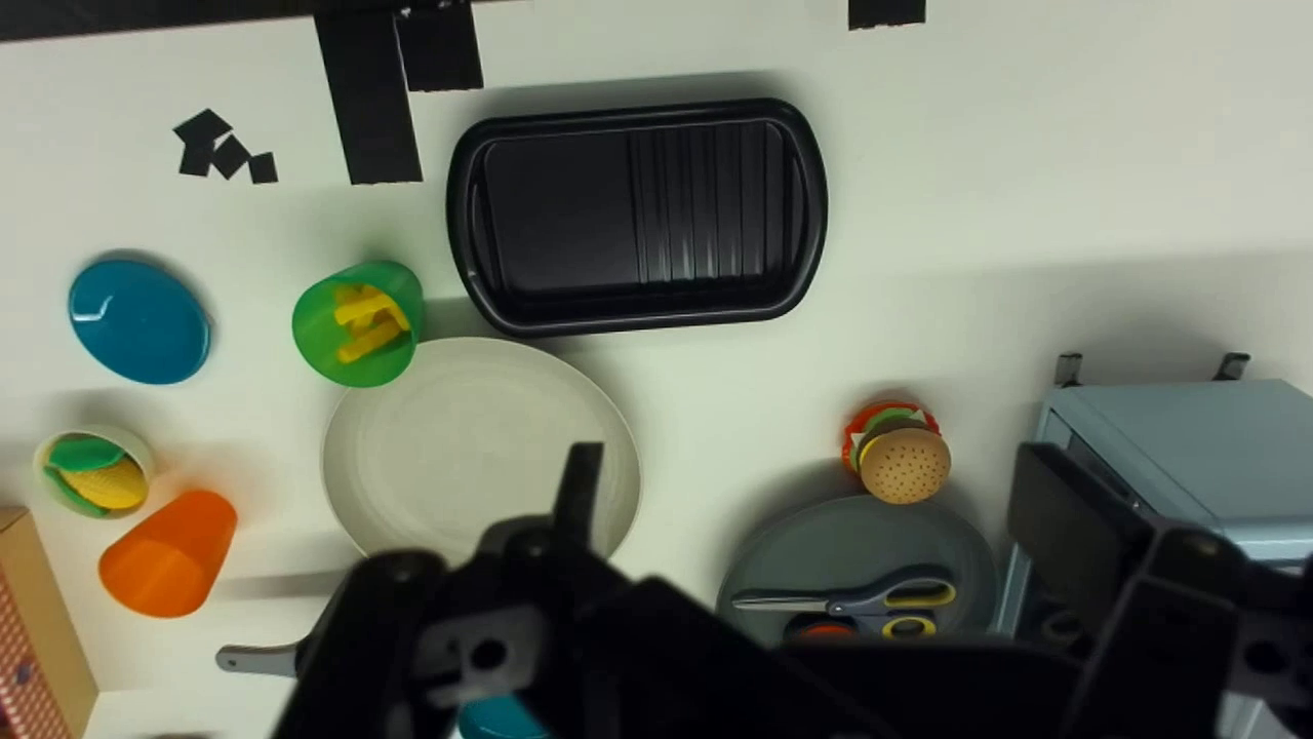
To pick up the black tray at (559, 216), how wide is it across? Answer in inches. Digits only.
6.0
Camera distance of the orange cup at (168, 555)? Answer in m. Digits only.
0.564
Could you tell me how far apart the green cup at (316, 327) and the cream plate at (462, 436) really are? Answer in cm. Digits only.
15.3
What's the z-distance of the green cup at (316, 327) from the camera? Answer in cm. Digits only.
49.7
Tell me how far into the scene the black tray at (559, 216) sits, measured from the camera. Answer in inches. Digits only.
20.7
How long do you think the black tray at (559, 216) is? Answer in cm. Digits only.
25.6
